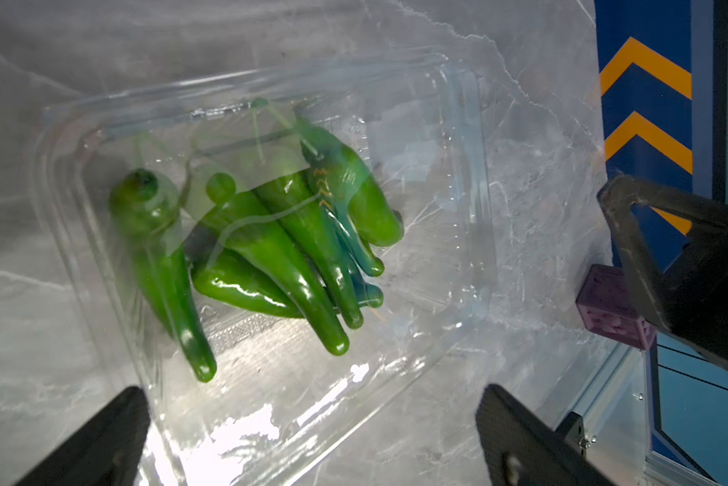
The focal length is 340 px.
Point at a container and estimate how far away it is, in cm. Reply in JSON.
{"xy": [243, 430], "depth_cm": 18.9}
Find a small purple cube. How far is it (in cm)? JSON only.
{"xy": [608, 314], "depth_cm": 36.4}
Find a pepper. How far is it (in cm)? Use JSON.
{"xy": [152, 195], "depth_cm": 13.5}
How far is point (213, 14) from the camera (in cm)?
16.3
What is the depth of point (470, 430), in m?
0.30
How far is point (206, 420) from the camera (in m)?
0.18
